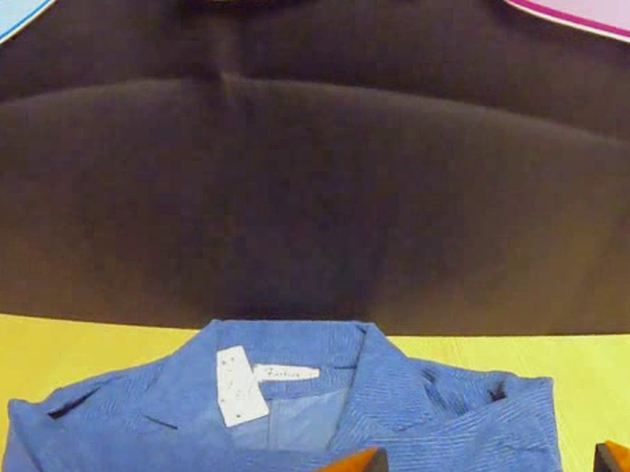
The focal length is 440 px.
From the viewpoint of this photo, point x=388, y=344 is 13.5 inches away.
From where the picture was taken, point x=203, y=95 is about 11.6 inches away.
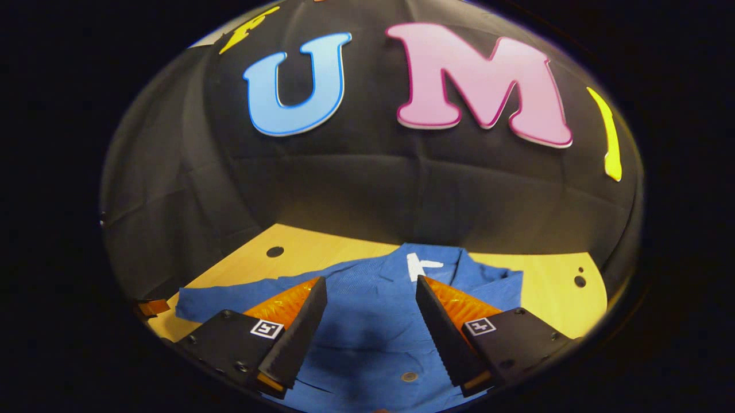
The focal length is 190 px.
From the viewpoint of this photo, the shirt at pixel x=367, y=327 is 9.3 inches away.
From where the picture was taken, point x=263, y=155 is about 16.5 inches away.
